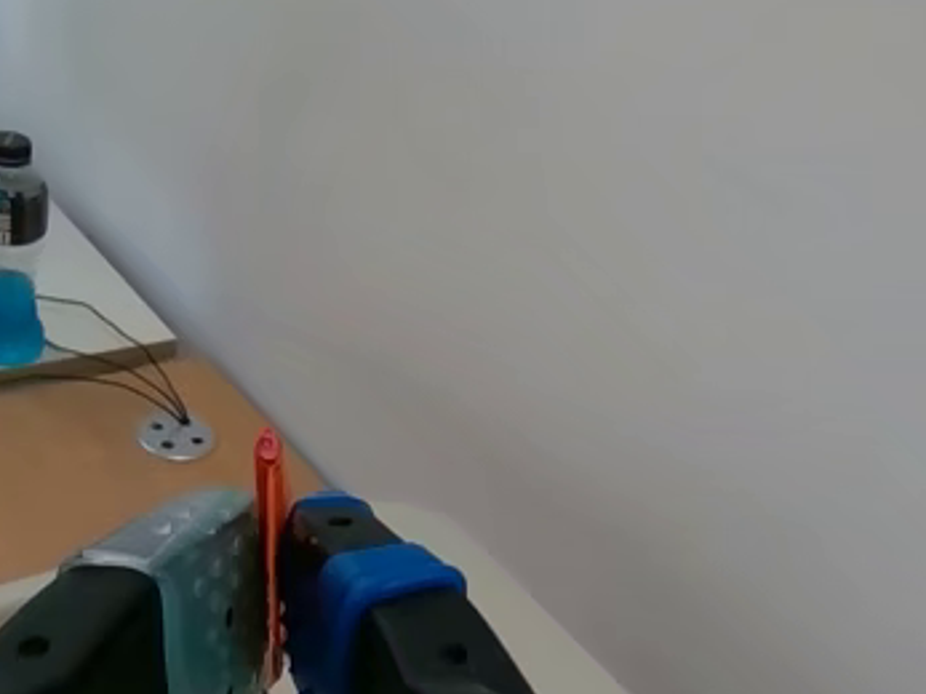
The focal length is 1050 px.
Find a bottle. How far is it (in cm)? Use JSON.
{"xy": [6, 193], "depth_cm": 92.3}
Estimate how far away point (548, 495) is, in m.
0.787
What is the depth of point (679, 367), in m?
0.665
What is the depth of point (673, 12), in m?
0.603
